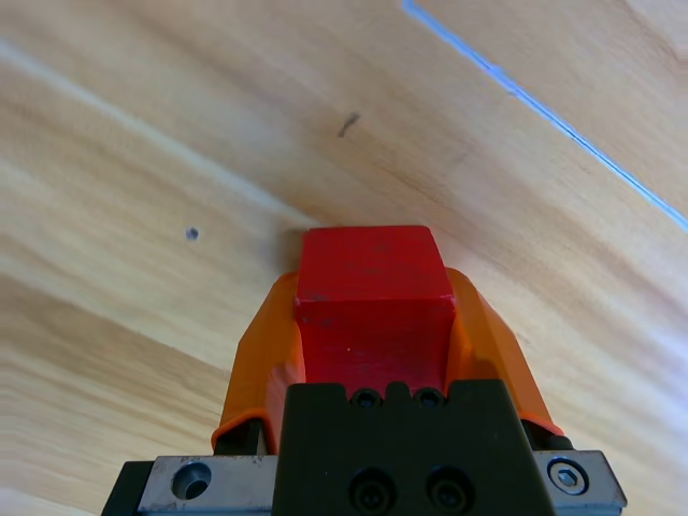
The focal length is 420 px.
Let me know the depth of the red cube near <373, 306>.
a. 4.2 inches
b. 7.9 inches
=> a.
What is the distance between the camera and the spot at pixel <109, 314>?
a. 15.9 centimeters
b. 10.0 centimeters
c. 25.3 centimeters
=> a.
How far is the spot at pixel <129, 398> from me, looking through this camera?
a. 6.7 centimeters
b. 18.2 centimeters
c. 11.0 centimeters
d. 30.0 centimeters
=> b.
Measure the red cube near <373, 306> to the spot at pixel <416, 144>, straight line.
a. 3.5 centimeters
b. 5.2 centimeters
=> b.
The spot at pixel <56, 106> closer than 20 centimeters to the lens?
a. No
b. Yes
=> b.
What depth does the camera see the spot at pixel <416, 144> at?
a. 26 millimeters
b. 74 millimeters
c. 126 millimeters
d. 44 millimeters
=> c.
